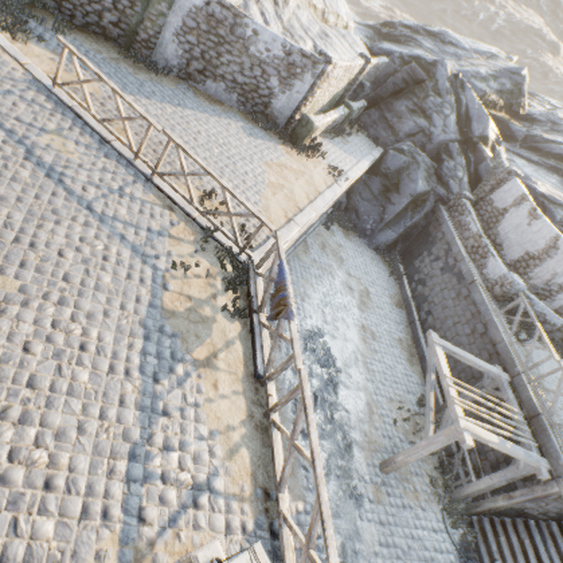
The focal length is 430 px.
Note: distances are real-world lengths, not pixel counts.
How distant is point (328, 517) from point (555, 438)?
1042 centimetres

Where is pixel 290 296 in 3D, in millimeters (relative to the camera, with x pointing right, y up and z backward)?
(133, -258, -8320)

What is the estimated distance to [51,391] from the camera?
19.0 ft

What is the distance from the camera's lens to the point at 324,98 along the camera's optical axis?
18.8 meters

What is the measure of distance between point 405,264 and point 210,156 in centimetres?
1320

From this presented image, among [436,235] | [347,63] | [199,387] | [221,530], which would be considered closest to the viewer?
[221,530]

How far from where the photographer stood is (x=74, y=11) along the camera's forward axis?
1281 centimetres

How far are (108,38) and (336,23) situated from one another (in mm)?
17115

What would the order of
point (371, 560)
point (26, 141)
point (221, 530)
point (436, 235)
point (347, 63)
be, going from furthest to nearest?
point (436, 235)
point (347, 63)
point (371, 560)
point (26, 141)
point (221, 530)

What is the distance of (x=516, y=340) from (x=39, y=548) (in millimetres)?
16103

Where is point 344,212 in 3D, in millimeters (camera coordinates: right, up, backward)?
(3226, 3721, -23206)

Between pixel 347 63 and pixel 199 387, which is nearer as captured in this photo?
pixel 199 387

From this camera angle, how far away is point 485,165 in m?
24.0

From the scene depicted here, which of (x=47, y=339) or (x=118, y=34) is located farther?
(x=118, y=34)

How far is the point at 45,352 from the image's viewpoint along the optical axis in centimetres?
606

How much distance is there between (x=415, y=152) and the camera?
2205 centimetres

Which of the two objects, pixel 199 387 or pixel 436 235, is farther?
pixel 436 235

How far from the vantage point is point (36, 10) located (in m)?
12.3

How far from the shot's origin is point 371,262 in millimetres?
21681

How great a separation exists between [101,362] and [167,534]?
8.42 ft

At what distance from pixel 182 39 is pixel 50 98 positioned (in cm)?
596

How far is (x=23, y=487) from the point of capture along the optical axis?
4.96 m

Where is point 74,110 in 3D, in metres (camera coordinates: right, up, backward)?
(-5.18, 4.27, -10.03)
